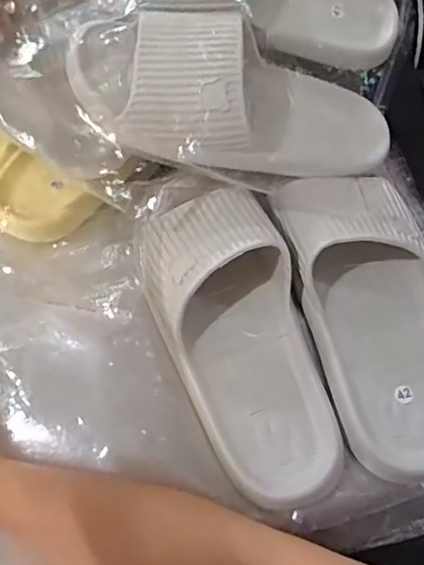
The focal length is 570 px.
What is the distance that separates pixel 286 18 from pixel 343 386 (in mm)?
295

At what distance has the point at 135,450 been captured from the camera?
0.43 m

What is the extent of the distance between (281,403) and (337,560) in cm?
10.8

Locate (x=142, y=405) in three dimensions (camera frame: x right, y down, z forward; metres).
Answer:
(-0.053, 0.094, 0.435)

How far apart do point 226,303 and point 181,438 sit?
0.11 metres

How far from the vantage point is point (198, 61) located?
40.1 cm

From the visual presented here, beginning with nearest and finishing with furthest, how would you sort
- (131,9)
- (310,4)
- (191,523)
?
1. (191,523)
2. (131,9)
3. (310,4)

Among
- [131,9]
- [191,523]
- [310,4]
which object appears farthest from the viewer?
[310,4]

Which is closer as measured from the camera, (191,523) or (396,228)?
(191,523)

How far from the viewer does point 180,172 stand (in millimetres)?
432

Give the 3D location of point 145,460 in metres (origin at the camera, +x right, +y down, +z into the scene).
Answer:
(-0.050, 0.132, 0.426)

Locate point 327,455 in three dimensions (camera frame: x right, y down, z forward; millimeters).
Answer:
(78, 117, 388)

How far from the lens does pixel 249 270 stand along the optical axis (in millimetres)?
448

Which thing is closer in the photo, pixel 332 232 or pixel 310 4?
pixel 332 232

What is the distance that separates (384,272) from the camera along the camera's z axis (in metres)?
0.44

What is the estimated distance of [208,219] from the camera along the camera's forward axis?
0.43m

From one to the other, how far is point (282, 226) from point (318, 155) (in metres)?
0.07

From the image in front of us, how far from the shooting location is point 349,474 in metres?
0.41

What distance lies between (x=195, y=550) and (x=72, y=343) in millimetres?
177

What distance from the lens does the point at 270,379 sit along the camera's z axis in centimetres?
41.3

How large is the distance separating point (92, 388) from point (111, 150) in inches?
7.14

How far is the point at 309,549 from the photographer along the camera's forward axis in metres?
0.34

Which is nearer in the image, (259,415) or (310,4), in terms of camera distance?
(259,415)
